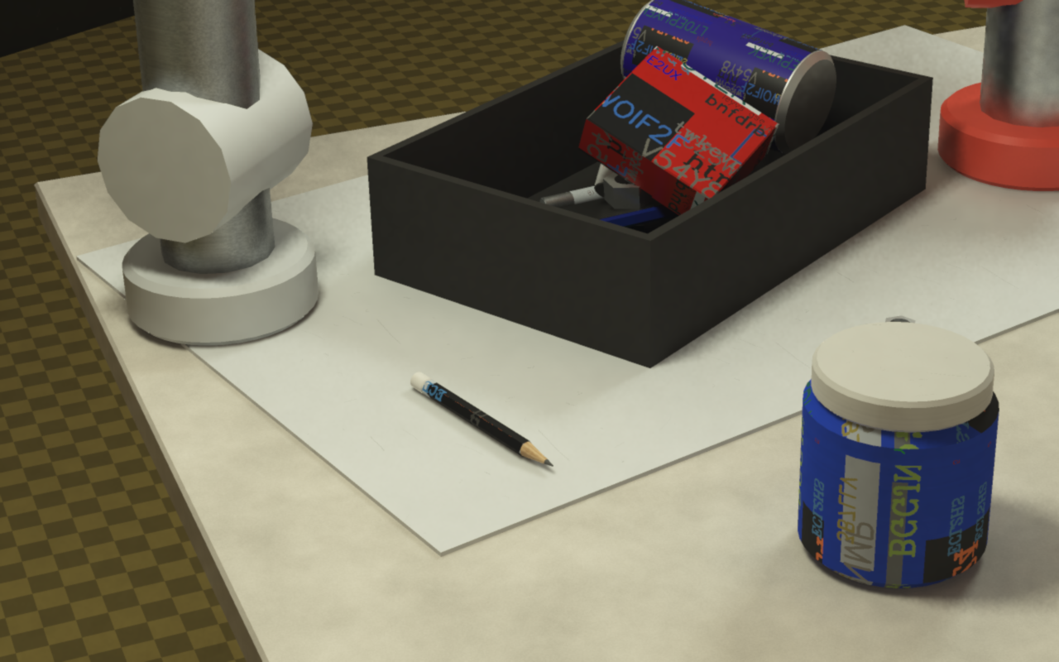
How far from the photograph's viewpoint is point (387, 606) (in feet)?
2.96

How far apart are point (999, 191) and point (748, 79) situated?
0.19m

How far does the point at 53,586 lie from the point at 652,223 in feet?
4.05

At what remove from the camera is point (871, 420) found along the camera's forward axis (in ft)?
2.85

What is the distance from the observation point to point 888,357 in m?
0.90

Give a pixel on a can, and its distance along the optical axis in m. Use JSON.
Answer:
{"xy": [740, 64], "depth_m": 1.228}

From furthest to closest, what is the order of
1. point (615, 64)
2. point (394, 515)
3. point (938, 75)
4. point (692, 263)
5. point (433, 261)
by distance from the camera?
point (938, 75) > point (615, 64) > point (433, 261) > point (692, 263) > point (394, 515)

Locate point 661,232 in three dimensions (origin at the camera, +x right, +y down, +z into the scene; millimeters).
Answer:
(69, -51, 1066)

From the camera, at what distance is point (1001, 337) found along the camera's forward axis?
44.06 inches

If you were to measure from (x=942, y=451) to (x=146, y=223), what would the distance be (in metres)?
0.47

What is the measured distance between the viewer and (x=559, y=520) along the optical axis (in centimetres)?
96.3

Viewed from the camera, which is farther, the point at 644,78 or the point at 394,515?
the point at 644,78

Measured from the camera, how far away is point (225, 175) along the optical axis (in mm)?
1076

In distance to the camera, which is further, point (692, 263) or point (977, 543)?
point (692, 263)

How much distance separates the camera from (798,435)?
1.03m

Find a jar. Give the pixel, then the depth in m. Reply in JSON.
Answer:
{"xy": [898, 454], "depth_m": 0.869}

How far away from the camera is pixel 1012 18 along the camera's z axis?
1272mm

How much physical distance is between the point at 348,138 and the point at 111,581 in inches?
40.21

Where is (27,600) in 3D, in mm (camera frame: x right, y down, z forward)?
(-553, 297, 2249)
